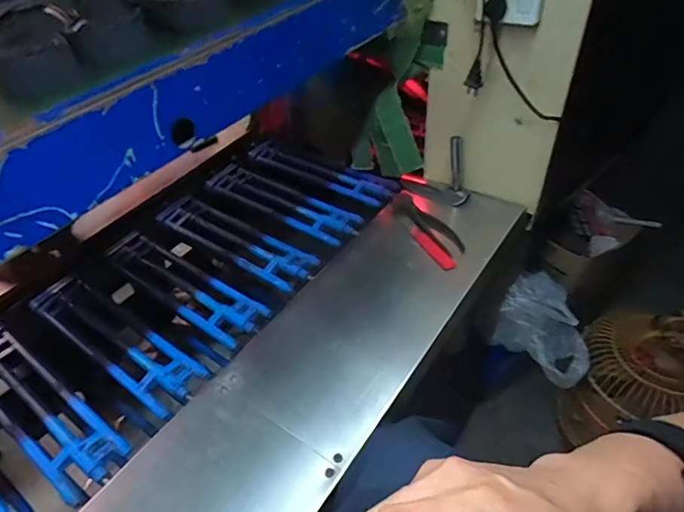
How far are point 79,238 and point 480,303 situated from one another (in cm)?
90.7

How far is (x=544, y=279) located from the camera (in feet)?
3.678

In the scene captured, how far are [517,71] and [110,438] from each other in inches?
35.71

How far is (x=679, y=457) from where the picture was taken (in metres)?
0.280

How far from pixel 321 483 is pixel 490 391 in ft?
3.032

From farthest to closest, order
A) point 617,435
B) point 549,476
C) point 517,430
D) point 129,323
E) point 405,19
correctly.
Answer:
point 517,430 → point 129,323 → point 405,19 → point 617,435 → point 549,476

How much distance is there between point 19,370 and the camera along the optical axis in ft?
2.499

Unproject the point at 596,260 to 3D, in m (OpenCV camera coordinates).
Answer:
(0.703, 0.014, 1.279)

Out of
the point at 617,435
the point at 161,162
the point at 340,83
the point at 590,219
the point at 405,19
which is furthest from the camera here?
the point at 590,219

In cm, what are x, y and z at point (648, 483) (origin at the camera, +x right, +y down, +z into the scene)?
(16.9, 12.6, 25.5)

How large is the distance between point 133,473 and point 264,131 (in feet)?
2.803

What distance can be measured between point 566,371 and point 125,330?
93.4 cm

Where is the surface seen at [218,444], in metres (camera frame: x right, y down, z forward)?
(-0.159, 0.242, 0.596)

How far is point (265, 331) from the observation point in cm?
74.5

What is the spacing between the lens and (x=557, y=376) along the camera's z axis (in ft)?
3.448

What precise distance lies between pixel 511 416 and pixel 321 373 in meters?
0.897

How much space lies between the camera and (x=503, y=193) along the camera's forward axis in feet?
3.231

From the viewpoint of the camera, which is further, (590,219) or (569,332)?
(590,219)

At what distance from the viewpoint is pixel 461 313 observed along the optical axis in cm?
111.1

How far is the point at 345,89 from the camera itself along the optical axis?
0.954 m

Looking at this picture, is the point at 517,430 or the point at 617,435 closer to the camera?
the point at 617,435

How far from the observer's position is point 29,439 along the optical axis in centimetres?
66.0

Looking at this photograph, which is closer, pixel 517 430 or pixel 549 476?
pixel 549 476
